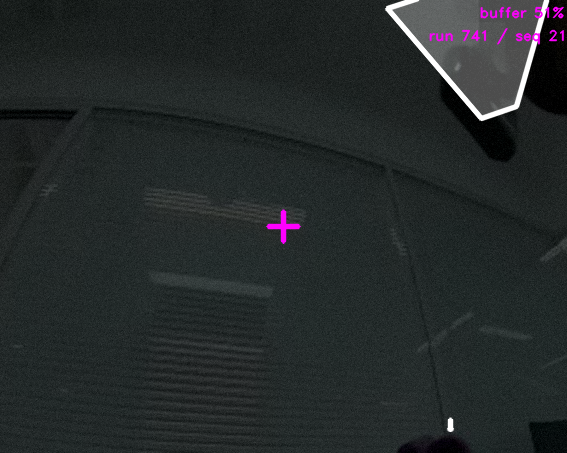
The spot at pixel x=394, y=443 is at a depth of 0.70 m.
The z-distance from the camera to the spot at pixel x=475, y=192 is 1.74 m.
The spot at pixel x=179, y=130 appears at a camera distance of 1.36 m.
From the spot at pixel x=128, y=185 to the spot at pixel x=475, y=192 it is 1.66 m.
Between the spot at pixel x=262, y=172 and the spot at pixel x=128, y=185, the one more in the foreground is the spot at pixel x=128, y=185.
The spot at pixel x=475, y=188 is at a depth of 1.79 m.
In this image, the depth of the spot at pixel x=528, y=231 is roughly 1.73 m.
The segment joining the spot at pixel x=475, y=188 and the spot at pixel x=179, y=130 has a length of 1.53 m.
